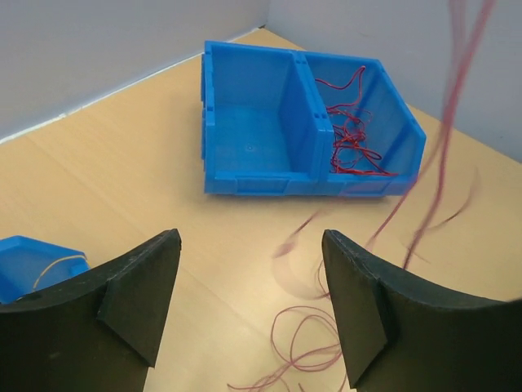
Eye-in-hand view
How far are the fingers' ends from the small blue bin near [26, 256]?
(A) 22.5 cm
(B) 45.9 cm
(A) 22.5 cm
